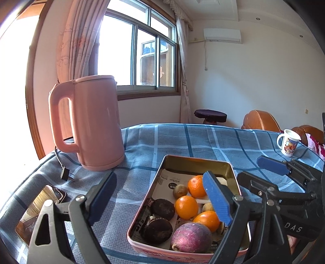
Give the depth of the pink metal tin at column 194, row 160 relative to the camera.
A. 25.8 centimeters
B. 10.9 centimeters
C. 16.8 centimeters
A. 25.8 centimeters
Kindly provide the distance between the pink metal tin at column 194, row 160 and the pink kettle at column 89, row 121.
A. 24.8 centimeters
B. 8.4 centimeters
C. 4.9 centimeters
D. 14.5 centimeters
A. 24.8 centimeters
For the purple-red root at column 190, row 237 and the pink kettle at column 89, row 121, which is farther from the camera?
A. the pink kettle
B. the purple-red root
A. the pink kettle
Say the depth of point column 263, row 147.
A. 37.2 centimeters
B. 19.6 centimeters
A. 37.2 centimeters
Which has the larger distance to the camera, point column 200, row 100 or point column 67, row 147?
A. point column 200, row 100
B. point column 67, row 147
A. point column 200, row 100
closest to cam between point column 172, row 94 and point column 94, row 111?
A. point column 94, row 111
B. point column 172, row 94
A. point column 94, row 111
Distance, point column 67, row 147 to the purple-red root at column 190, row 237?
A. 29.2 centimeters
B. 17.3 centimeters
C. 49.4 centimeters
A. 29.2 centimeters
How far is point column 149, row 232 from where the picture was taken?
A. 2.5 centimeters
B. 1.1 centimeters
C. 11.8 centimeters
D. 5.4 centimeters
C. 11.8 centimeters
